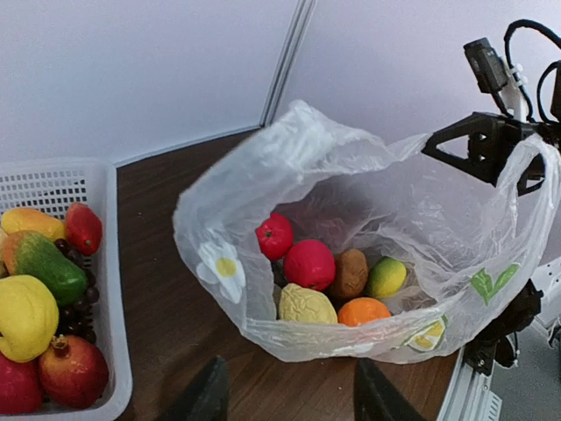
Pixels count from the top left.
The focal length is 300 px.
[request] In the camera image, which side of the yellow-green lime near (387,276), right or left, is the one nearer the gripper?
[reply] left
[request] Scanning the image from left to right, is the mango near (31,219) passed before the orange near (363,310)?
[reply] yes
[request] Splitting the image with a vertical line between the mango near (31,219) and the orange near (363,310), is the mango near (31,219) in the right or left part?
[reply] left
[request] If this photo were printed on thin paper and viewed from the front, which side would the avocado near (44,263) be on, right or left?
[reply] left
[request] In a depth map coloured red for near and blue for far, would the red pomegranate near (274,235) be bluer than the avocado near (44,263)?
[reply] yes
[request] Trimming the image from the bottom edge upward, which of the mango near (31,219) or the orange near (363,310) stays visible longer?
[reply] the mango
